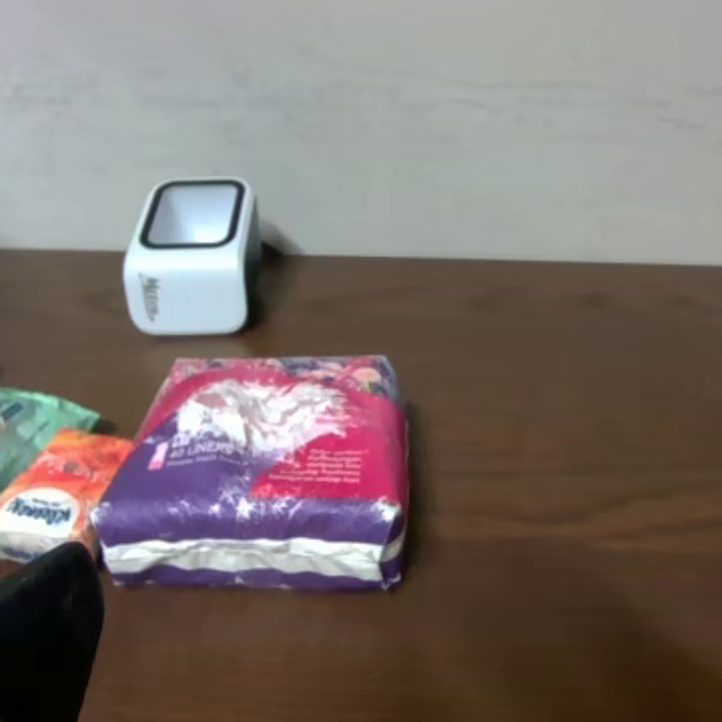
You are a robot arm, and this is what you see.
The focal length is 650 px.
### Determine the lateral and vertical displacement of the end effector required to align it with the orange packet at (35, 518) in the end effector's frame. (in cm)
left 16.9, then down 11.3

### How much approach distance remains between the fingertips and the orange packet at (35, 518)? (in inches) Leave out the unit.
6.2

